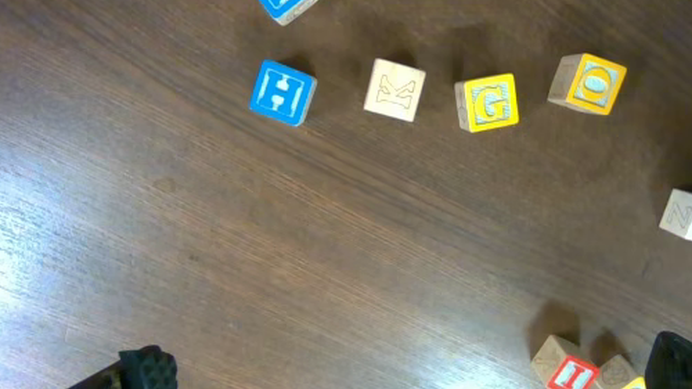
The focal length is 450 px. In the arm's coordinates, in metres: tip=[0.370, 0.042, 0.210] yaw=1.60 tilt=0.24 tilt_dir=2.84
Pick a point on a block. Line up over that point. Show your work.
Block: pixel (588, 78)
Spot straight below the gripper: (372, 185)
Error right in the picture ≈ 0.131 m
Error up in the picture ≈ 0.071 m
Picture right, in the arm's axes = (cos(yaw), sin(yaw)) = (cos(1.60), sin(1.60)) = (-0.029, 1.000)
Picture up, in the arm's axes = (-sin(yaw), cos(yaw)) = (-1.000, -0.029)
Move = error right × picture right + error up × picture up = 0.131 × (-0.029, 1.000) + 0.071 × (-1.000, -0.029) = (-0.075, 0.129) m
Goal = tip + move = (0.370, 0.042) + (-0.075, 0.129) = (0.295, 0.171) m
Length of the move = √((-0.075)² + 0.129²) = 0.149 m
Lined up to begin with (within 0.02 m)? 0.149 ≥ 0.02, so no
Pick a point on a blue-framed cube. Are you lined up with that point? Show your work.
Blue-framed cube: pixel (284, 85)
Spot straight below the gripper: (372, 185)
Error right in the picture ≈ -0.051 m
Error up in the picture ≈ 0.066 m
Picture right, in the arm's axes = (cos(yaw), sin(yaw)) = (cos(1.60), sin(1.60)) = (-0.029, 1.000)
Picture up, in the arm's axes = (-sin(yaw), cos(yaw)) = (-1.000, -0.029)
Move = error right × picture right + error up × picture up = -0.051 × (-0.029, 1.000) + 0.066 × (-1.000, -0.029) = (-0.065, -0.053) m
Goal = tip + move = (0.370, 0.042) + (-0.065, -0.053) = (0.305, -0.011) m
Length of the move = √((-0.065)² + (-0.053)²) = 0.084 m
Lined up (within 0.02 m)? 0.084 ≥ 0.02, so no
